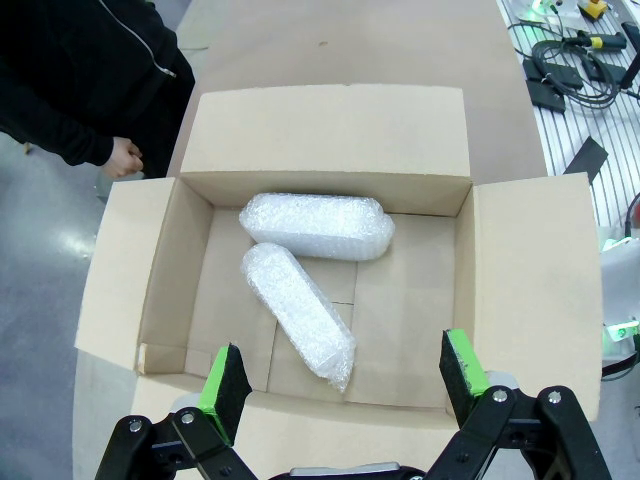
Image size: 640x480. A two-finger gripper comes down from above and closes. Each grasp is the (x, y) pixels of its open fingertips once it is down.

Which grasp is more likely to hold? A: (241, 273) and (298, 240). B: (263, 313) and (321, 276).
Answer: B

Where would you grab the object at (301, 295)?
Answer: [[279, 333], [333, 292]]

